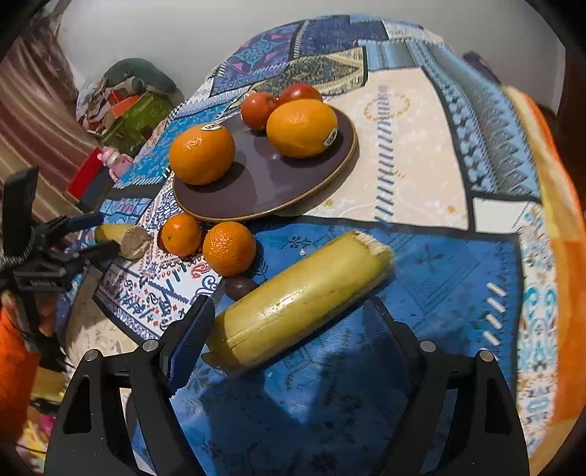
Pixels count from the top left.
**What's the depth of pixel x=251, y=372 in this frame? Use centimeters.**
11.8cm.

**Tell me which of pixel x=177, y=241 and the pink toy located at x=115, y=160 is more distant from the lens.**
The pink toy located at x=115, y=160.

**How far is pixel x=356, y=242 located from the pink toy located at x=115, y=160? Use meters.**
1.079m.

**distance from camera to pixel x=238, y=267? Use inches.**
5.8in.

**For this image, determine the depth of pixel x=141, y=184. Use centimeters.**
29.7cm.

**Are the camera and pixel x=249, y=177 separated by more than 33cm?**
No.

